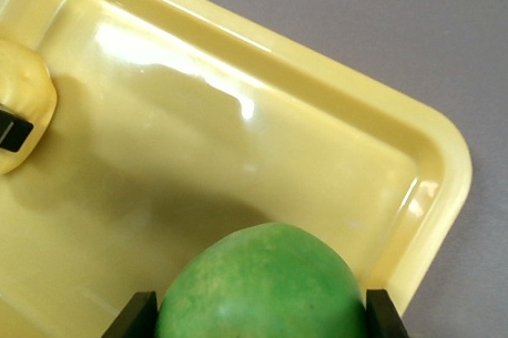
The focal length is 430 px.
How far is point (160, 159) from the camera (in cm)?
27.7
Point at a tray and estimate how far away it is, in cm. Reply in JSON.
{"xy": [266, 135], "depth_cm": 26.5}
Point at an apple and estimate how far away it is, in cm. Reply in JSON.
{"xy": [256, 321], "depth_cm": 12.4}
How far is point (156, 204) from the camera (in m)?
0.272
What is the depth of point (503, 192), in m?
0.238
